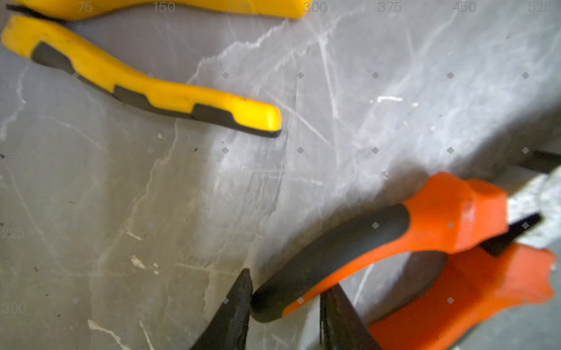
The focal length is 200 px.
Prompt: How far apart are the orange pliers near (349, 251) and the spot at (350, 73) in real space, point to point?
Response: Around 6.1 cm

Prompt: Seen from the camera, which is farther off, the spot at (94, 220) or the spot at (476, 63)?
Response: The spot at (94, 220)

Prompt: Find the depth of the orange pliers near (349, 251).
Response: Around 7.0 cm

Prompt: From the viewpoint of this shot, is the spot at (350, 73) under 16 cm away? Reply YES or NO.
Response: YES

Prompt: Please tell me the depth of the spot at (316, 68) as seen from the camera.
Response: Around 7.5 cm

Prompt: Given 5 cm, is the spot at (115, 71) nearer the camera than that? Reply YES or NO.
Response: NO

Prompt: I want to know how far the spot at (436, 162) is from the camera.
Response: Around 7.5 cm

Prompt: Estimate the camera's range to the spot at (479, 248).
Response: Around 7.2 cm

